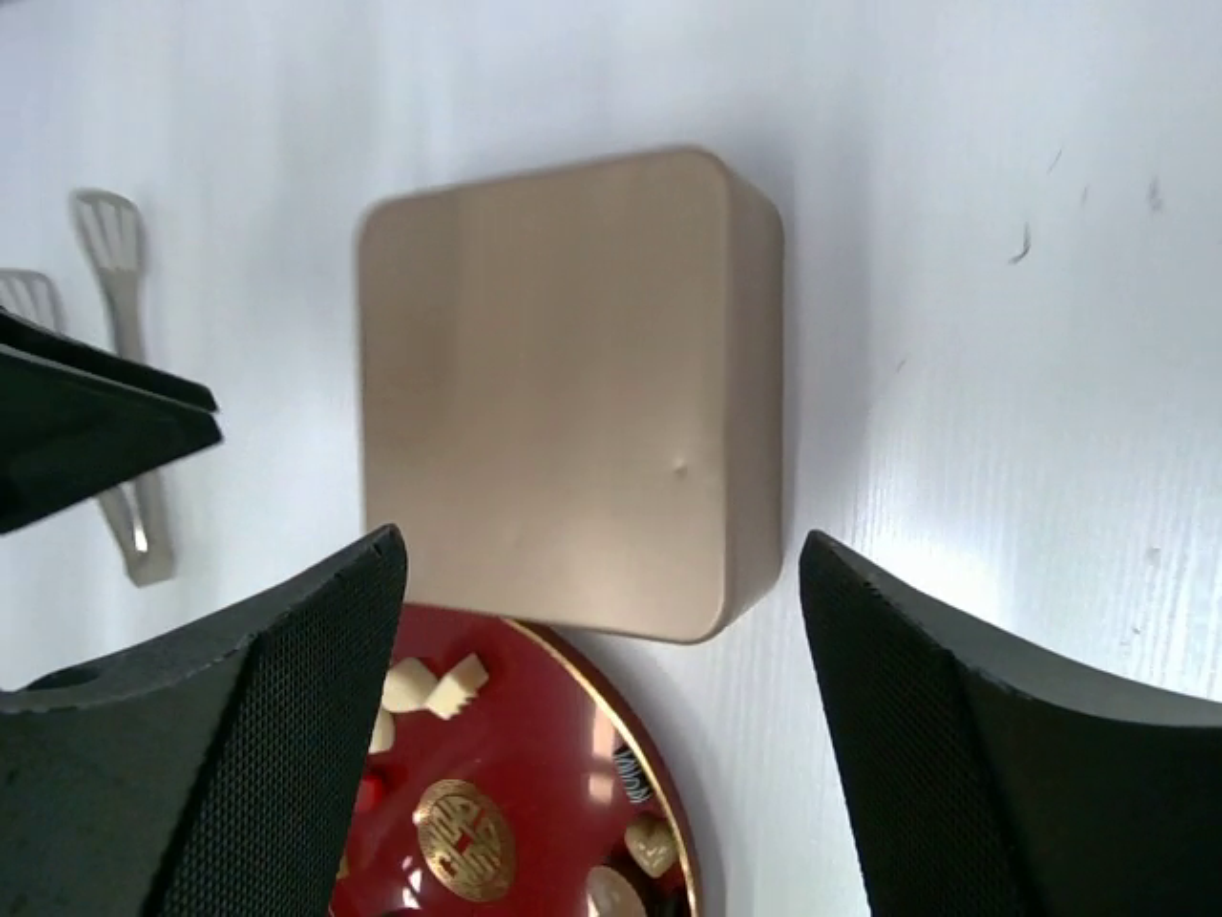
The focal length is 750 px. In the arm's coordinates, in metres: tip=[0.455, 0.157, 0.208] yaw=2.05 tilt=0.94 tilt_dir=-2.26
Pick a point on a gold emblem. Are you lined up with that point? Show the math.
Gold emblem: pixel (464, 831)
Spot straight below the gripper: (817, 489)
Offset right in the image ≈ -0.195 m
Offset up in the image ≈ -0.201 m
Image right, in the arm's axes = (cos(yaw), sin(yaw)) = (cos(2.05), sin(2.05)) = (-0.461, 0.887)
Image up, in the arm's axes = (-sin(yaw), cos(yaw)) = (-0.887, -0.461)
Move = offset right × image right + offset up × image up = -0.195 × (-0.461, 0.887) + (-0.201) × (-0.887, -0.461) = (0.268, -0.080) m
Goal = tip + move = (0.455, 0.157) + (0.268, -0.080) = (0.723, 0.077) m
Length of the move = √(0.268² + (-0.080)²) = 0.280 m
Lined up (within 0.02 m)? 0.280 ≥ 0.02, so no
